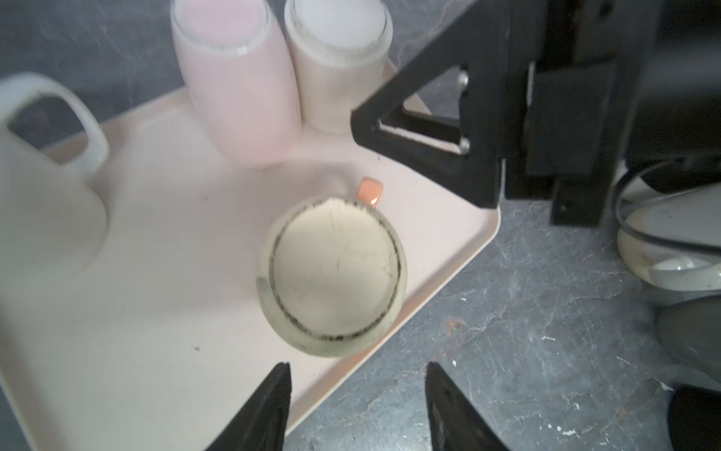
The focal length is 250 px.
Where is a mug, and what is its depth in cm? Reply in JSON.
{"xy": [333, 273], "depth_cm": 12.8}
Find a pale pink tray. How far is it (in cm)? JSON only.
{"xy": [156, 241], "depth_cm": 20.3}
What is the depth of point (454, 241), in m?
0.248
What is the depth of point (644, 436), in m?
0.236
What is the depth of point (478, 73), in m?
0.083
